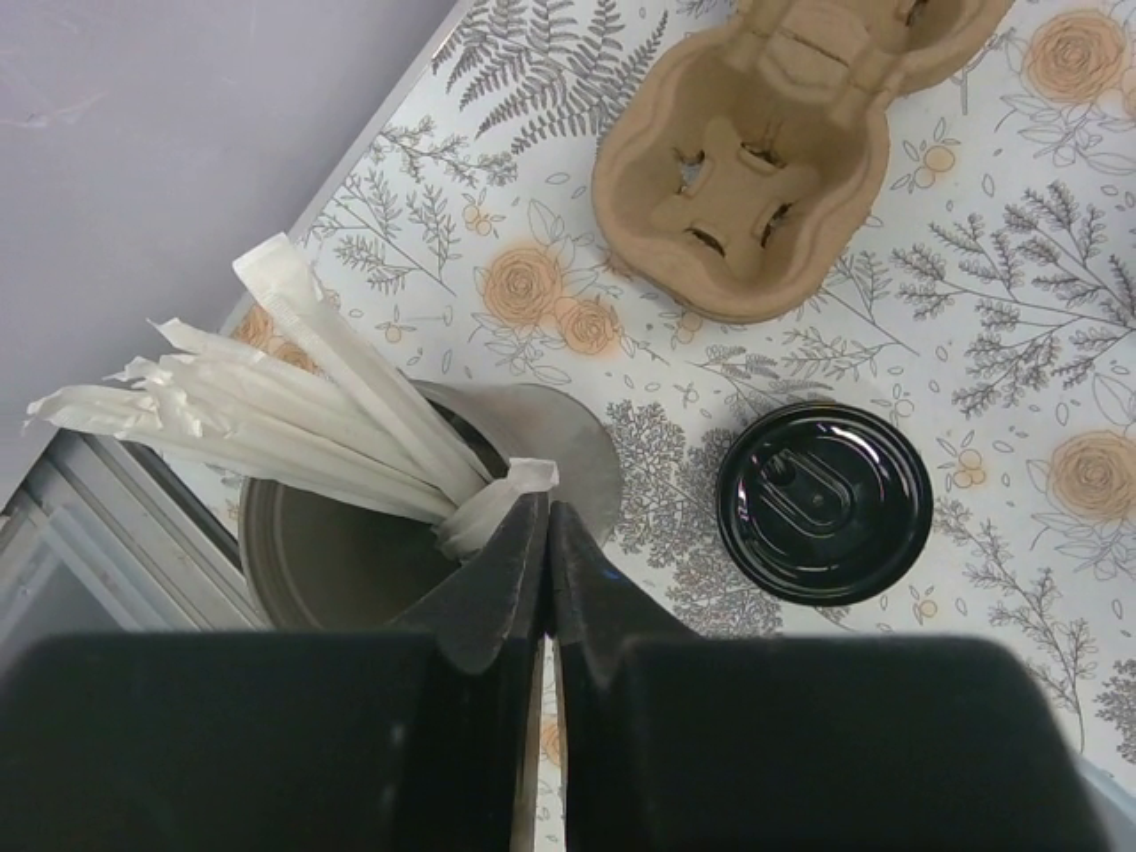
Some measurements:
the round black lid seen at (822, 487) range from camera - 31 centimeters
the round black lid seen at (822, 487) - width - 9 centimeters
